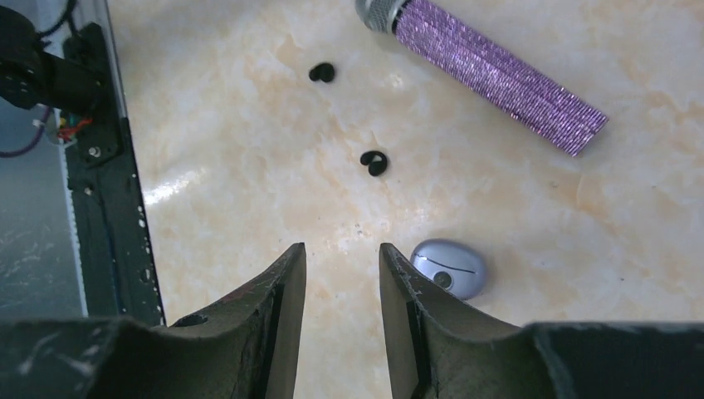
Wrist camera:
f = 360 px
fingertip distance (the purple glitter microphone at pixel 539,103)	0.213 m
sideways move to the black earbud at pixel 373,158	right 0.024 m
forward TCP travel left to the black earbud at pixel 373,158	0.175 m
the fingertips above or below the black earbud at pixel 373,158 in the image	below
